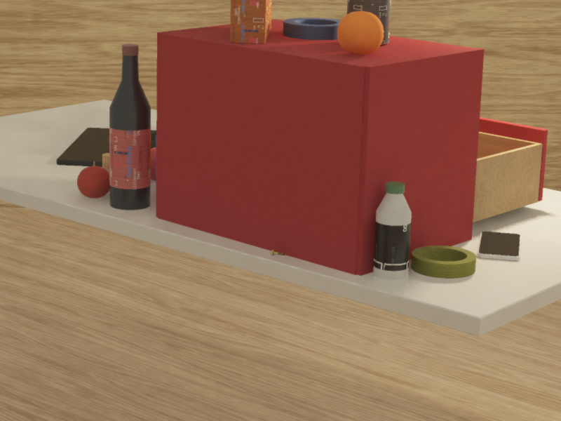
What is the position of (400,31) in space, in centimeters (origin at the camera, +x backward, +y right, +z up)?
(-513.1, 43.7, 65.1)

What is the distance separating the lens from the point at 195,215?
249.6 cm

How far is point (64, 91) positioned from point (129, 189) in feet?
8.06

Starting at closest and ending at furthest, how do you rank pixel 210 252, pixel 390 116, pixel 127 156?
pixel 390 116
pixel 210 252
pixel 127 156

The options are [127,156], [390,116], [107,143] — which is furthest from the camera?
[107,143]

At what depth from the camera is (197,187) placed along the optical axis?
2.48 metres

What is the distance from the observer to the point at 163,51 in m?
2.48

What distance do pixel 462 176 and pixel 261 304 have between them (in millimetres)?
1740

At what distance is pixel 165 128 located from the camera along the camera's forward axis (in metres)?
2.51

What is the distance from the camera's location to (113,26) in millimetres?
4952

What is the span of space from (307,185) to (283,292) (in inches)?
76.04

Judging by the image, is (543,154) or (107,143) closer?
(543,154)

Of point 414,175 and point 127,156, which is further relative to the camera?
point 127,156

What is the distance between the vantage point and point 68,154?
117.98 inches

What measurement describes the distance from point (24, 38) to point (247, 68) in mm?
2720

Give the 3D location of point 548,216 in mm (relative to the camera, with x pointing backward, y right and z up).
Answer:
(-2656, 505, -11)

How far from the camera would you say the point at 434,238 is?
240.0 cm

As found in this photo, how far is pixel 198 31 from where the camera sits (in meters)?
2.51

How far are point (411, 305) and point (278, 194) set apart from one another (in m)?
0.33

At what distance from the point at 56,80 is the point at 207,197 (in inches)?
103.21

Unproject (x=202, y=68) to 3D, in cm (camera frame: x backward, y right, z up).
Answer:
(-242.1, -13.4, 24.3)

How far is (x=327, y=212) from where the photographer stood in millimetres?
2285
